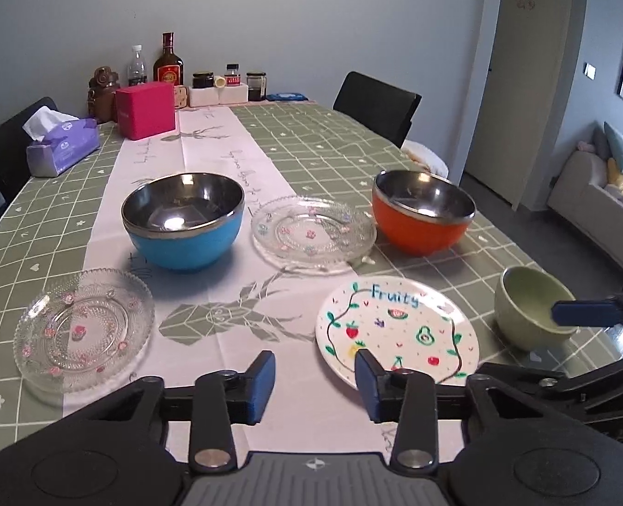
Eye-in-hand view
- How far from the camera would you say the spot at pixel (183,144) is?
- The depth is 0.666 metres.
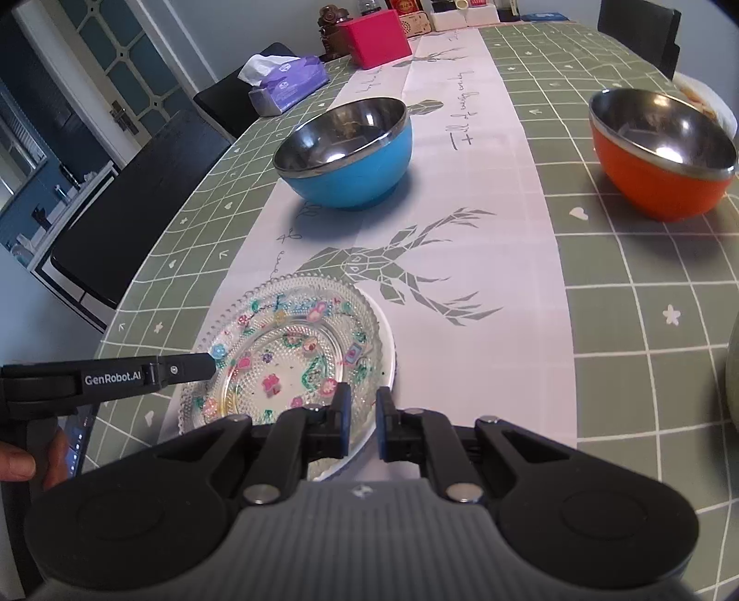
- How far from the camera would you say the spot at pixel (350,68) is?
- The depth is 0.675 metres.
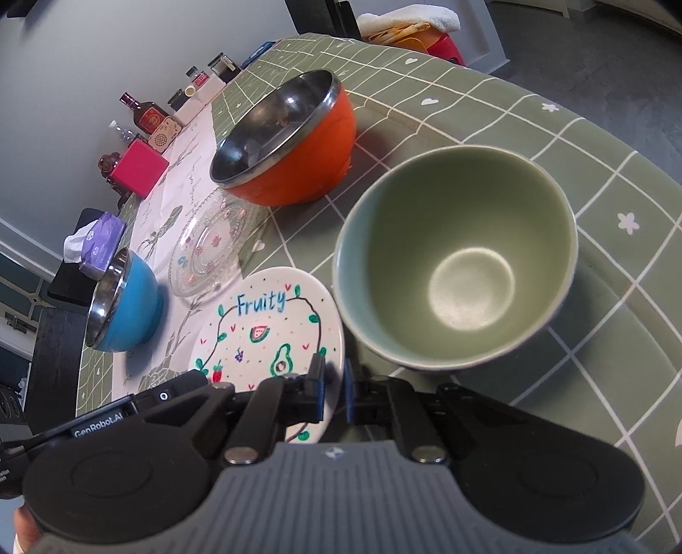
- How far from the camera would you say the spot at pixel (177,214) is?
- The depth is 0.457 metres.
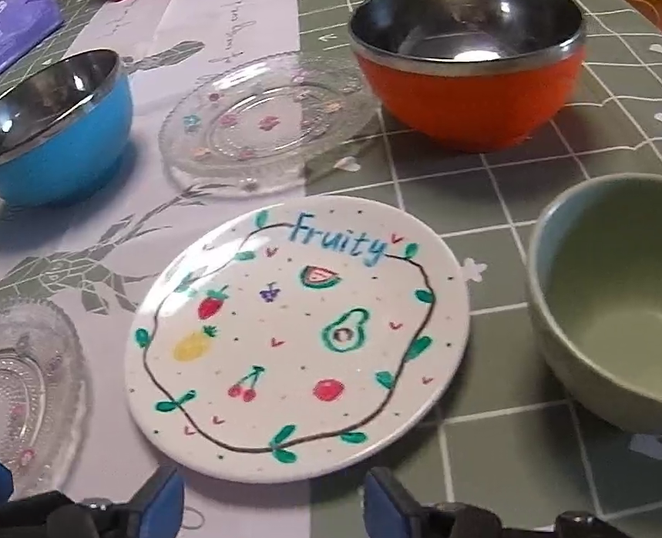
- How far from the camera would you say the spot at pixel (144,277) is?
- The depth is 0.295 metres.
